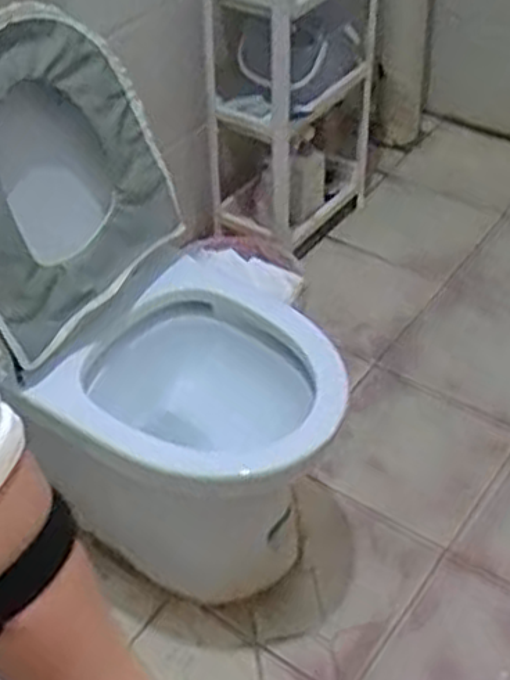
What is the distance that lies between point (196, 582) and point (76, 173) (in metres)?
0.666

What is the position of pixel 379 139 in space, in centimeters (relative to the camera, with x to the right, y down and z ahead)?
(35.6, -57.7, 271.9)

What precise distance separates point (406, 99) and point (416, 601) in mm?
1580

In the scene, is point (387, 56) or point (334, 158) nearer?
point (334, 158)

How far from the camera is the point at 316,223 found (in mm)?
2302

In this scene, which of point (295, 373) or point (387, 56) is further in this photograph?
point (387, 56)

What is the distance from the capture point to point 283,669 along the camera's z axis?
1.495 metres

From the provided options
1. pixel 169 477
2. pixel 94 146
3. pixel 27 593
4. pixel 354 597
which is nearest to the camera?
pixel 27 593

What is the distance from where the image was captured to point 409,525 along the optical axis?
1.695 metres

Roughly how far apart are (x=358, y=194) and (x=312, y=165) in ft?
0.514

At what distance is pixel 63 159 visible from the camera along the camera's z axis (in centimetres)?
139.9

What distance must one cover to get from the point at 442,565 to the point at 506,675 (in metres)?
0.193

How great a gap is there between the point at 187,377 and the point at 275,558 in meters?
0.312

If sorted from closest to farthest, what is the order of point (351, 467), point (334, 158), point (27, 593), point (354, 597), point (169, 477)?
point (27, 593)
point (169, 477)
point (354, 597)
point (351, 467)
point (334, 158)

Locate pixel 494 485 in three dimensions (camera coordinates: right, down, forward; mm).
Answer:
(423, 256, 1750)

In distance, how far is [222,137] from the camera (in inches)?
87.17

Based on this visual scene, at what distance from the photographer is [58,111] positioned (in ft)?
4.437

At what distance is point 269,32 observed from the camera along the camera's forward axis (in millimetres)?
1913

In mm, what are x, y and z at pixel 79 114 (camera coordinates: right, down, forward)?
(-256, -330, 1356)

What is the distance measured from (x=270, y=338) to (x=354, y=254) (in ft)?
3.045

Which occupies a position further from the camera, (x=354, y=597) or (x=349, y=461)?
(x=349, y=461)

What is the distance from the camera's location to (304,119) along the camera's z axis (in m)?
2.098

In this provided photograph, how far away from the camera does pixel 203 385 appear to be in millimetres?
1528
